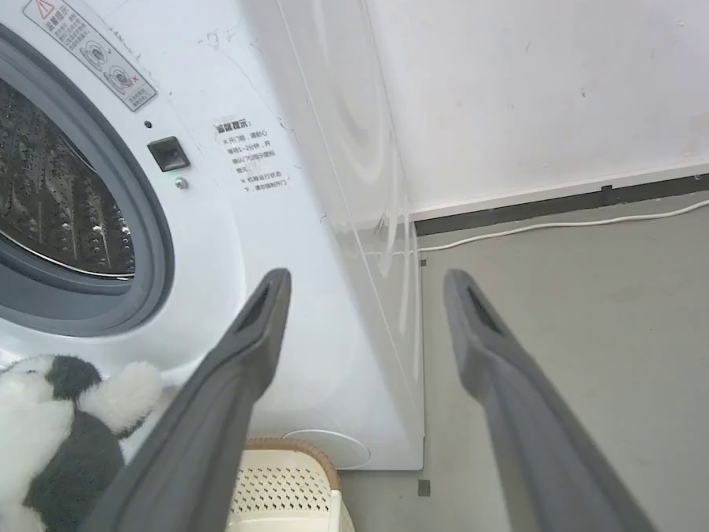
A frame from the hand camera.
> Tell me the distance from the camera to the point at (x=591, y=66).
Its depth is about 0.632 m.
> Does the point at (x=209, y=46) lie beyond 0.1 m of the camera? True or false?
true
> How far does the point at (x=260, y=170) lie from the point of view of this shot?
Around 0.238 m.
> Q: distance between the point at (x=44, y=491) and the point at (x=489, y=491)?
~0.455 m
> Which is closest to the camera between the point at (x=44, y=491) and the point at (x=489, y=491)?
Pretty sure it's the point at (x=44, y=491).
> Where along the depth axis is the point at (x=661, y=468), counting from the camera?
0.443 m.
